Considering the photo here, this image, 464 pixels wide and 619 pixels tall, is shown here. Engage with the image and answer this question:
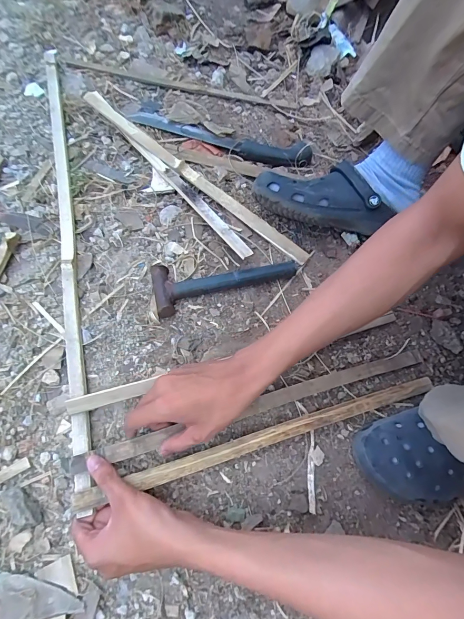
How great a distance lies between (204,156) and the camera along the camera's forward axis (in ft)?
2.043

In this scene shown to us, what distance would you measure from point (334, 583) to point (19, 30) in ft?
3.682

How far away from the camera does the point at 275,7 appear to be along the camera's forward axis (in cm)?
85.2

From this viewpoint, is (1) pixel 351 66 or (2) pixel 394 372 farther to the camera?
(1) pixel 351 66

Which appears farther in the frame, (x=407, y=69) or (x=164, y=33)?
(x=164, y=33)

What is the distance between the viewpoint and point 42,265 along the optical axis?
0.514 metres

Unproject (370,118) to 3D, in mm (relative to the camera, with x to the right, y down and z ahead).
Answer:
(204, -283, 478)

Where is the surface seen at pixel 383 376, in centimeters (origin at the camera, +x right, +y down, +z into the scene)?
(22.8, 10.1, 49.6)

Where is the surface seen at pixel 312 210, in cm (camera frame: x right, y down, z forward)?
(12.7, -15.7, 51.3)

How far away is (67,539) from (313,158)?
74.1cm

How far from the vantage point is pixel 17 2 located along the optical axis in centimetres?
75.7

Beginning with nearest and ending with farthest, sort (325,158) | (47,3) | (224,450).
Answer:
(224,450) < (325,158) < (47,3)

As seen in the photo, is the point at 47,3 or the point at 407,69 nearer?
the point at 407,69

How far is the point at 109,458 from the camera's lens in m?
0.387

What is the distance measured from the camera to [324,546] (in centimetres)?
29.9

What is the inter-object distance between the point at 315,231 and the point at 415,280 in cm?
28.1

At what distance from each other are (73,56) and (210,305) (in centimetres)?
67.5

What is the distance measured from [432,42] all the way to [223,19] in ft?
2.227

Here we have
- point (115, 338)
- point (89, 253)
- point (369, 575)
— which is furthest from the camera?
point (89, 253)

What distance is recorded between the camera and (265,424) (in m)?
0.459

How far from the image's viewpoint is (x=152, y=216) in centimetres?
56.8

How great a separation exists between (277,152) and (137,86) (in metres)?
0.366

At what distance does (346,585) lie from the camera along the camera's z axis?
0.868ft
